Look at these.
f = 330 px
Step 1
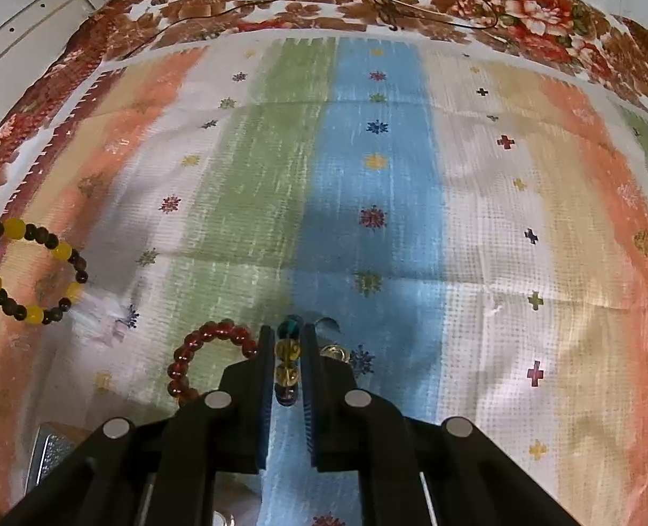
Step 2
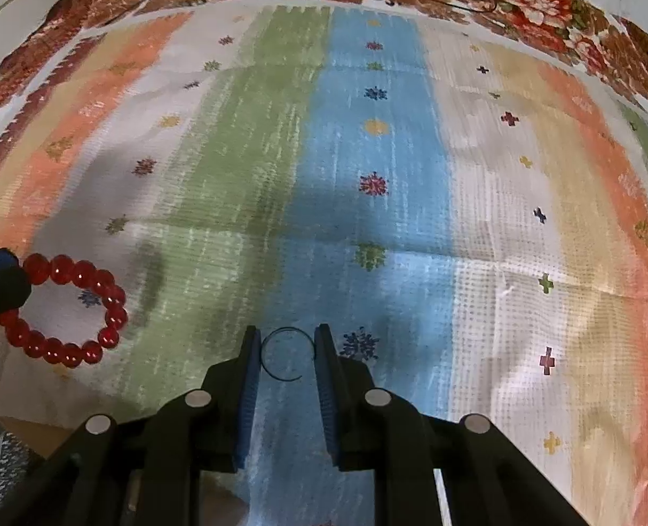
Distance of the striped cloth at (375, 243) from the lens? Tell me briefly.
Depth: 21.6 centimetres.
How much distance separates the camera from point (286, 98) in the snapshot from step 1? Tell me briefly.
Roughly 35.7 centimetres from the viewpoint.
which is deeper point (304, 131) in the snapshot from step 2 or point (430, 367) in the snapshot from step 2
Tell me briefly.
Point (304, 131) in the snapshot from step 2 is further away.
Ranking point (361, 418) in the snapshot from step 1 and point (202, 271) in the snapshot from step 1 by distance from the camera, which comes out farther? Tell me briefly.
Point (202, 271) in the snapshot from step 1, by depth.
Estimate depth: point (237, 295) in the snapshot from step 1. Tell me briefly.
It's about 24.4 centimetres away.
